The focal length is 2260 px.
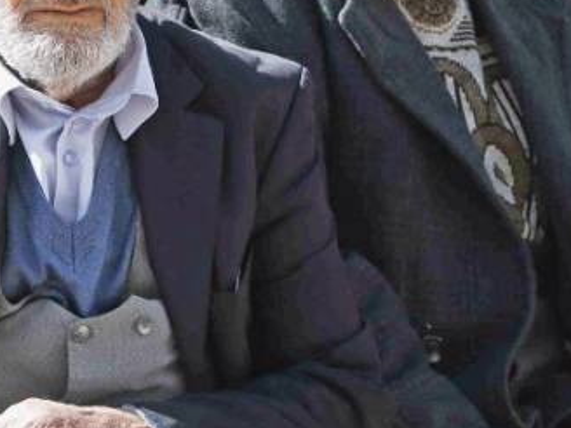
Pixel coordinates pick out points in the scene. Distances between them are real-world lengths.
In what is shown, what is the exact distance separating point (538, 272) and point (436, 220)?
0.90 feet

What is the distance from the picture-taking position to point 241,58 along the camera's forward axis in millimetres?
3468

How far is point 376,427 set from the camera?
3.41 metres

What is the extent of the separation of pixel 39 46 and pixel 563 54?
115cm

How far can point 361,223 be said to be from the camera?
3843 mm

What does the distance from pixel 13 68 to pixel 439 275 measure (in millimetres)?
910

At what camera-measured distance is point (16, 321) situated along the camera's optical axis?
10.7ft

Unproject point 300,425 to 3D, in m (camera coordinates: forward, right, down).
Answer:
(3.29, 0.02, 0.31)

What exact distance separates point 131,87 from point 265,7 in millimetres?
583

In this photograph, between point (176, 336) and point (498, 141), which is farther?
point (498, 141)

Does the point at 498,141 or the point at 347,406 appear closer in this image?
the point at 347,406

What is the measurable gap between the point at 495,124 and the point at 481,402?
1.67 feet

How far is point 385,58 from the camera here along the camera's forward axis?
3.84 meters

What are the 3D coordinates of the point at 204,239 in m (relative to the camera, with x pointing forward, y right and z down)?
(3.32, -0.12, 0.04)

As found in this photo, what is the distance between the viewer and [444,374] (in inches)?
152

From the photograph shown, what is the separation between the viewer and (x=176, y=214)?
331 cm

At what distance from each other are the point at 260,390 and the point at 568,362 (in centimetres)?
92

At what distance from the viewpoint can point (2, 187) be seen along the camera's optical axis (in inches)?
129

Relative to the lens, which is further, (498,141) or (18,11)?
(498,141)

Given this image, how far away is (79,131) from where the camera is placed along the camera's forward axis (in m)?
3.34

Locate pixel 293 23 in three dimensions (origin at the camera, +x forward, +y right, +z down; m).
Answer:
(3.86, 0.01, -0.32)
